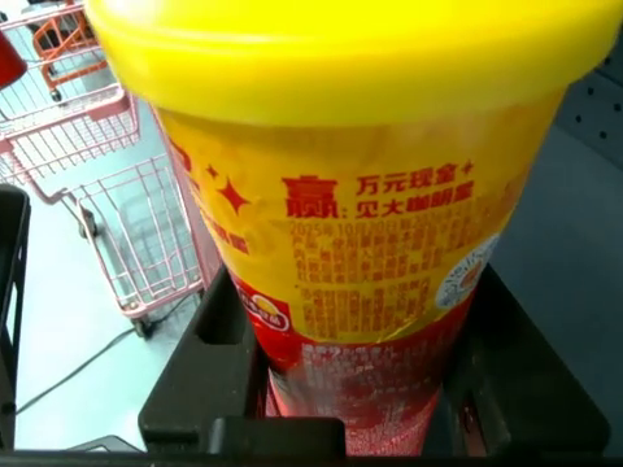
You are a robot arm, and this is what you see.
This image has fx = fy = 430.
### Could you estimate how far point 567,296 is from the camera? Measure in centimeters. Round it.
25

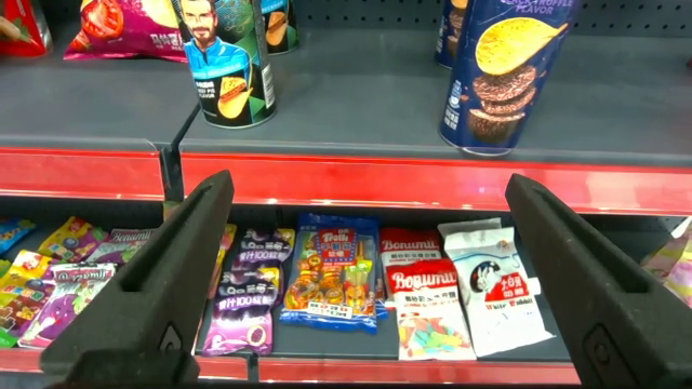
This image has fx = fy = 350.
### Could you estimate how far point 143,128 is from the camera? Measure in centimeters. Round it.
30

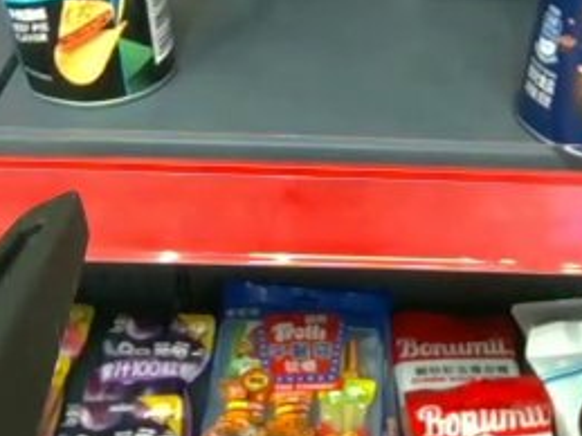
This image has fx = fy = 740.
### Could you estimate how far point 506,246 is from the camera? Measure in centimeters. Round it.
28

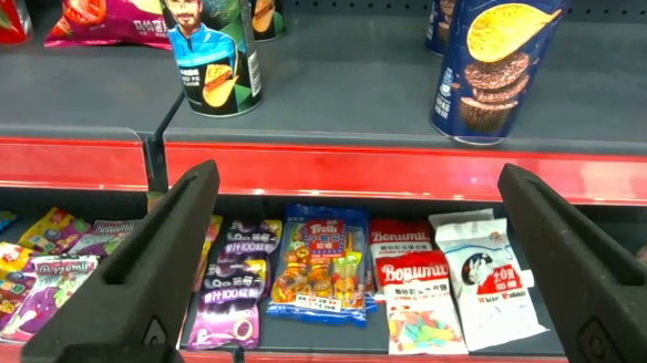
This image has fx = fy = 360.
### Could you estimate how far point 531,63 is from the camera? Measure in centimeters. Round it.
24

